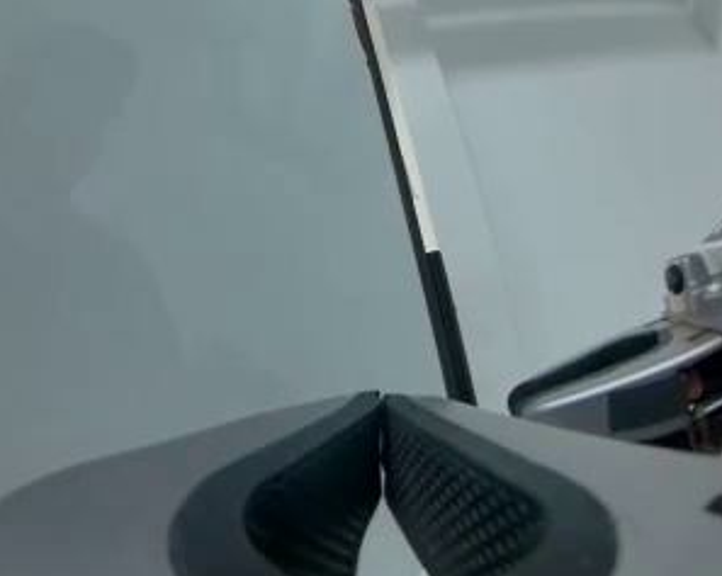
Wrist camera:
<question>Checking: how far is the spot at pixel (66,59) from my camera right now?
[a] 28.0 cm [b] 13.6 cm</question>
<answer>b</answer>
<question>Identify whichever of the spot at pixel (307,88) and the spot at pixel (642,61) lies farther from the camera.
[a] the spot at pixel (642,61) [b] the spot at pixel (307,88)</question>
<answer>a</answer>
<question>What's the z-distance of the spot at pixel (54,324) from the camera?
[a] 20.7 cm [b] 13.0 cm</question>
<answer>b</answer>
